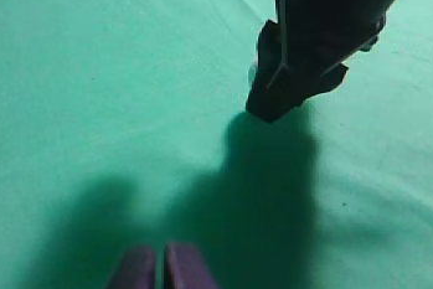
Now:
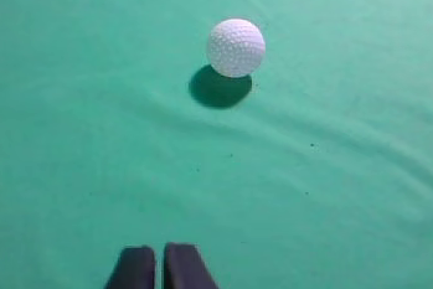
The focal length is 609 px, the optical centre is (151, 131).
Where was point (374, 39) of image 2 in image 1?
[403, 76]
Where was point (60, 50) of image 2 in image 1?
[89, 102]
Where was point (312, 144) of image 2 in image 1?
[343, 203]
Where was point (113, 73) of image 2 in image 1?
[143, 128]
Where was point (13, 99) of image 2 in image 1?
[46, 162]
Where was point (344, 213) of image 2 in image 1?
[377, 282]
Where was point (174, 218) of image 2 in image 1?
out of view
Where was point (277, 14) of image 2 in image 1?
hidden
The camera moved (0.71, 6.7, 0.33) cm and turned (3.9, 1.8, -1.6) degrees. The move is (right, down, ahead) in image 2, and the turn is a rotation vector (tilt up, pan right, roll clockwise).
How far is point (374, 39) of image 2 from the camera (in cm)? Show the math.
In image 1: (403, 76)
Lens distortion: small
Without the rotation = (403, 76) rotated by (-3.9, -1.8, 1.6) degrees = (381, 125)
Shift in y = 125 − 39 = 86 px
Pixels from centre = 125 − 131 = -6 px
Depth = (focal length × move down − pixels from centre × move ahead) ÷ shift = (609 × 6.7 − (-6) × 0.33) ÷ 86 = (4080.3 − (-1.98)) ÷ 86 = 4082.28 ÷ 86 = 47.5 cm
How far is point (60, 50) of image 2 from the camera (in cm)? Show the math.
In image 1: (89, 102)
Lens distortion: small
Without the rotation = (89, 102) rotated by (-3.9, -1.8, 1.6) degrees = (70, 141)
Shift in y = 141 − 50 = 91 px
Pixels from centre = 141 − 131 = 10 px
Depth = (focal length × move down − pixels from centre × move ahead) ÷ shift = (609 × 6.7 − 10 × 0.33) ÷ 91 = (4080.3 − 3.3) ÷ 91 = 4077 ÷ 91 = 44.8 cm
